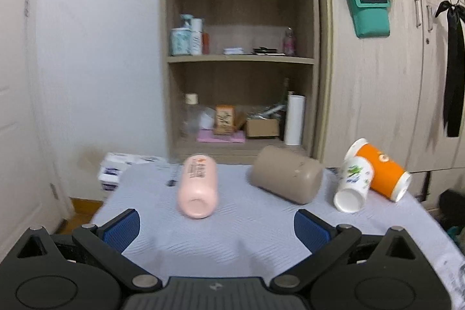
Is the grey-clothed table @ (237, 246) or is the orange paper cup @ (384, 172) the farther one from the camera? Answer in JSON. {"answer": "orange paper cup"}
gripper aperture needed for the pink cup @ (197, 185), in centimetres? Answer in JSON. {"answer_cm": 5.6}
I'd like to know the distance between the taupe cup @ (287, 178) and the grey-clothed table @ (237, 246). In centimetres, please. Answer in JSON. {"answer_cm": 13.5}
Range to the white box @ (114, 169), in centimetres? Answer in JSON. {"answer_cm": 94.4}
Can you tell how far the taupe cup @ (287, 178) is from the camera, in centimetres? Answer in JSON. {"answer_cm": 36.2}
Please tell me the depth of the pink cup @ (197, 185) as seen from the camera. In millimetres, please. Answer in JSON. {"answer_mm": 334}
